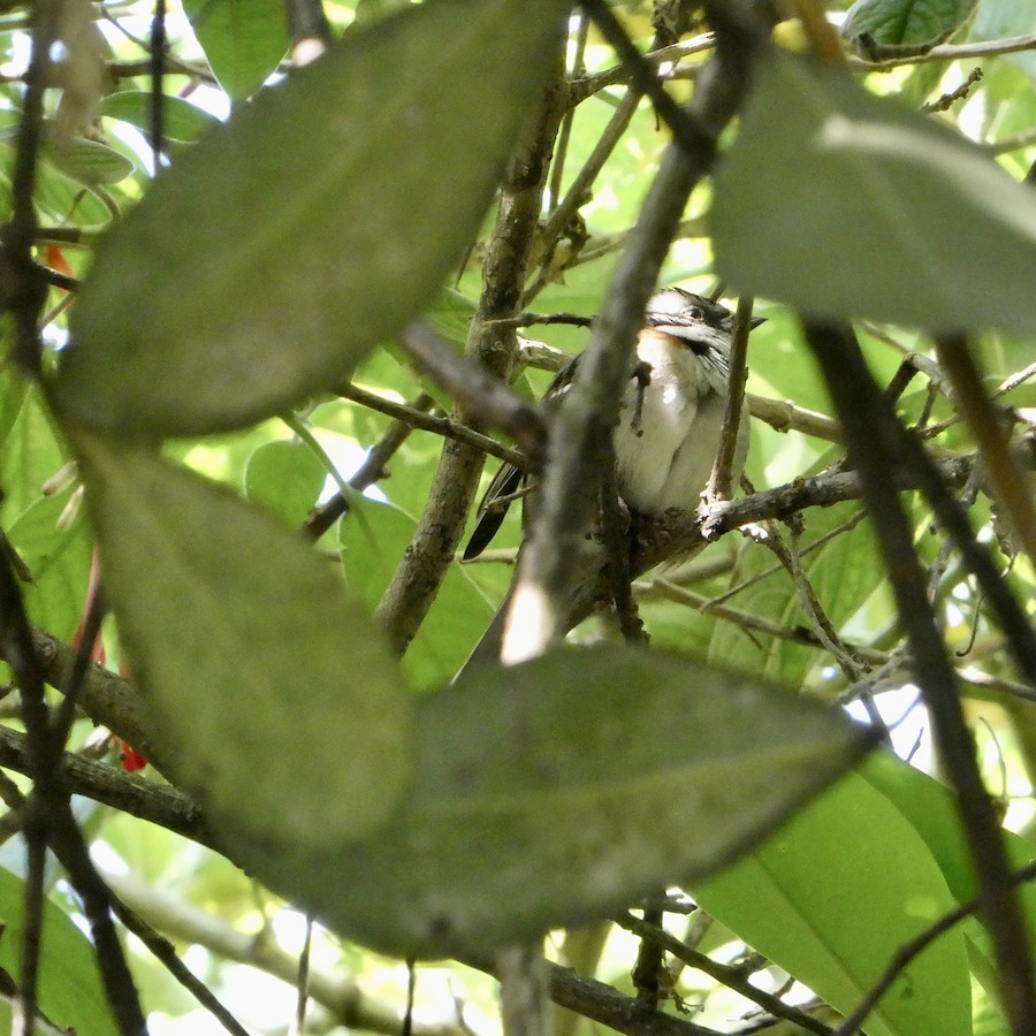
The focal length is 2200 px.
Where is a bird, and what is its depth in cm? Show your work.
Position in the image: (647, 423)
Opposite edges: (467, 665), (752, 318)
Apparent size = √((752 − 467)² + (665 − 318)²) = 449 px
Real size ≈ 14.9 cm
Distance from the camera = focal length × real size ÷ apparent size = 2200 × 14.9 ÷ 449 = 73.0 cm
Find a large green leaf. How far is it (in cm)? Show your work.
Position in the image: (568, 797)
Opposite edges: (281, 891), (838, 714)
Apparent size = √((838 − 281)² + (891 − 714)²) = 584 px
Real size ≈ 8.8 cm
Distance from the camera = focal length × real size ÷ apparent size = 2200 × 8.8 ÷ 584 = 33.2 cm
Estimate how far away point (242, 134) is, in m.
0.337
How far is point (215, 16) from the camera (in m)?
0.494
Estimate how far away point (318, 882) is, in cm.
32.8
